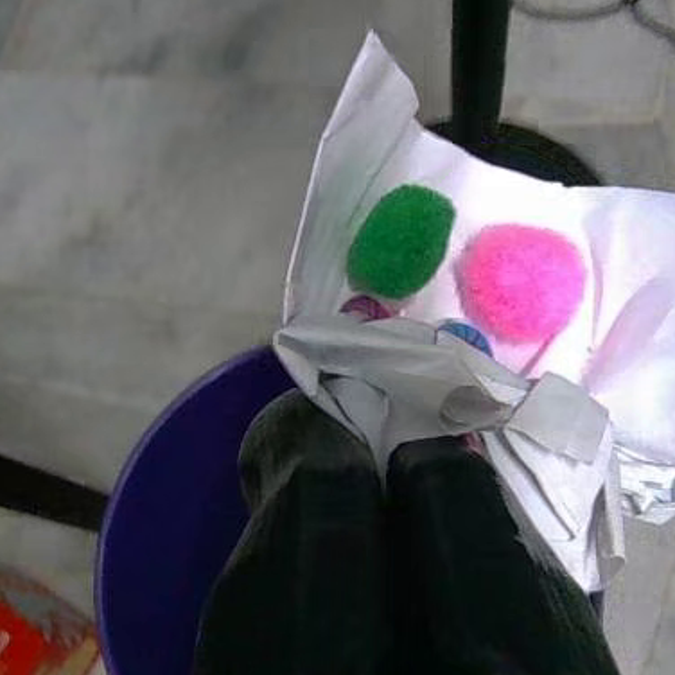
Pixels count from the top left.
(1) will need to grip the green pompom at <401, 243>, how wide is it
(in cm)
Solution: Approx. 1.5 cm.
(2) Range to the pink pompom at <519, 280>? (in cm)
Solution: Approx. 11.7 cm.
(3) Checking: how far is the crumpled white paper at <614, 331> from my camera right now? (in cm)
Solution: Approx. 12.4 cm.
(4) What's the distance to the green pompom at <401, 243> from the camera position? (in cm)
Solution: Approx. 11.3 cm.
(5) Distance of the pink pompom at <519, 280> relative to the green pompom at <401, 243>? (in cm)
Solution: Approx. 2.0 cm.
